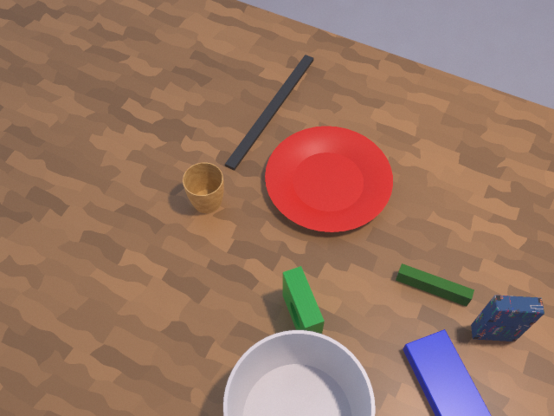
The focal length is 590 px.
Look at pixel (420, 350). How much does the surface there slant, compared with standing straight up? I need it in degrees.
90°

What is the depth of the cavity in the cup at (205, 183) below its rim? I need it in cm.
4.7 cm

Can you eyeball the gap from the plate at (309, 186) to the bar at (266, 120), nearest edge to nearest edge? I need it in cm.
3.5 cm

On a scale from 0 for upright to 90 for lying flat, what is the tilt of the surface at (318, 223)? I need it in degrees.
76°

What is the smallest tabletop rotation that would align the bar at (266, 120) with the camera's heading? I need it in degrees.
30°

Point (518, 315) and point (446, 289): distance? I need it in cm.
8.7 cm

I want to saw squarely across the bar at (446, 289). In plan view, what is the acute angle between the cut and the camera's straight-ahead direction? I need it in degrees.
23°

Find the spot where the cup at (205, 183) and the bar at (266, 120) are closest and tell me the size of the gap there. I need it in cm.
3.6 cm

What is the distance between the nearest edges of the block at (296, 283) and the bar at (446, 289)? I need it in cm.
10.5 cm

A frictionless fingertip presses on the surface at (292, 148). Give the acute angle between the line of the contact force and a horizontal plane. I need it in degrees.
75°

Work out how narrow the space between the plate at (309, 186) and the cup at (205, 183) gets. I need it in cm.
5.1 cm

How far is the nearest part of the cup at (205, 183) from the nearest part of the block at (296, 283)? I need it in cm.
12.9 cm

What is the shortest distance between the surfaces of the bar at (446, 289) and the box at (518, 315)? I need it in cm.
2.1 cm

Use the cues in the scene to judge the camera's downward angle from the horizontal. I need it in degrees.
59°

